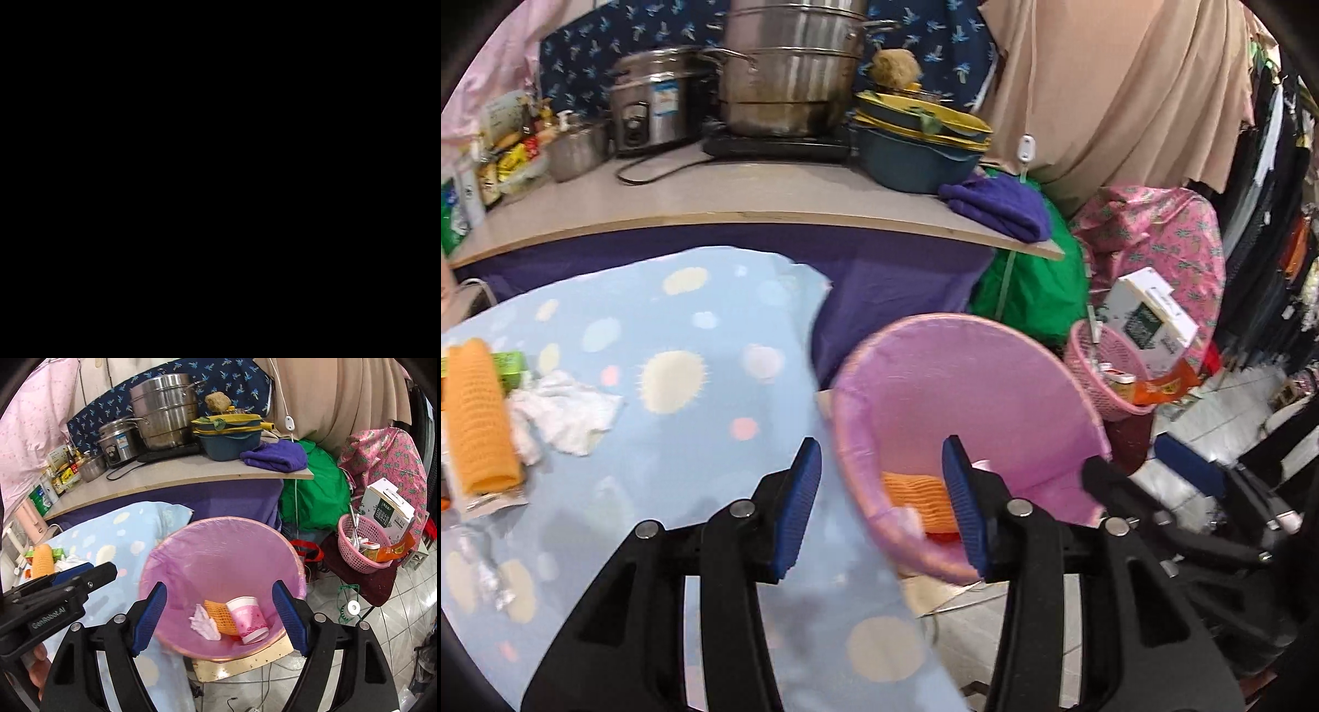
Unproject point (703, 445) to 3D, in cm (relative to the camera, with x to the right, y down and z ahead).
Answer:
(-12.8, 6.5, 21.5)

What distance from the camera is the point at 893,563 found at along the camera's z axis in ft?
0.655

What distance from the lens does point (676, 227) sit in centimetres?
36.9

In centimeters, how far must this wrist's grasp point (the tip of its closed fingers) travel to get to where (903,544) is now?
9.2

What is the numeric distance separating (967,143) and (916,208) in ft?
0.441

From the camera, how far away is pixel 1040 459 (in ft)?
1.050

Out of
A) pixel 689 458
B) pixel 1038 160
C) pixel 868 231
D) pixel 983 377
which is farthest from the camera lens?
pixel 1038 160

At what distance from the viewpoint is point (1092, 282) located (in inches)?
34.02

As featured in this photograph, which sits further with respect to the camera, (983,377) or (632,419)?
(983,377)

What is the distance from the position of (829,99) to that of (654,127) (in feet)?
1.262

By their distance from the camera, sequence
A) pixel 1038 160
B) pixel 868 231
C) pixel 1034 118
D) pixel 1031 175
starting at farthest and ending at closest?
pixel 1031 175 → pixel 1038 160 → pixel 1034 118 → pixel 868 231

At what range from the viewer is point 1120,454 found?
0.621 metres

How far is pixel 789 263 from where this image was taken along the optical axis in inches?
16.63

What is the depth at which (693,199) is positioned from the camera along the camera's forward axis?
38.7 centimetres

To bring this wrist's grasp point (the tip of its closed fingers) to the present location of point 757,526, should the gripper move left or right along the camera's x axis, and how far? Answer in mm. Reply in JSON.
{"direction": "left", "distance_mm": 30}

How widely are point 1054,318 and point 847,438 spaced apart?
0.613 m

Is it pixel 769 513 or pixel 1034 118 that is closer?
pixel 769 513

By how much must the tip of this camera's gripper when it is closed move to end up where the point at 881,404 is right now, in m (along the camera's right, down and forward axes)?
(0.001, 0.011, 0.183)

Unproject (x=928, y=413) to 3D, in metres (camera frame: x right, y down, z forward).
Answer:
(0.053, 0.064, 0.366)

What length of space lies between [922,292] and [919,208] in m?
0.206

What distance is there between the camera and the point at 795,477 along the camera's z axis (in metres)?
0.093

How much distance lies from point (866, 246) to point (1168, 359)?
0.783 m

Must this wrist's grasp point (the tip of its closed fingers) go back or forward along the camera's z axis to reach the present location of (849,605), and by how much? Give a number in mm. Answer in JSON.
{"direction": "forward", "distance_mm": 39}

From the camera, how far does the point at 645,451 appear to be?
19.7cm

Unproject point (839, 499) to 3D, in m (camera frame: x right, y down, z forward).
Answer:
(-0.029, 0.100, 0.218)

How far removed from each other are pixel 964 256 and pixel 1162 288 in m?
0.627

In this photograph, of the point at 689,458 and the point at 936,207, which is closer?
the point at 689,458
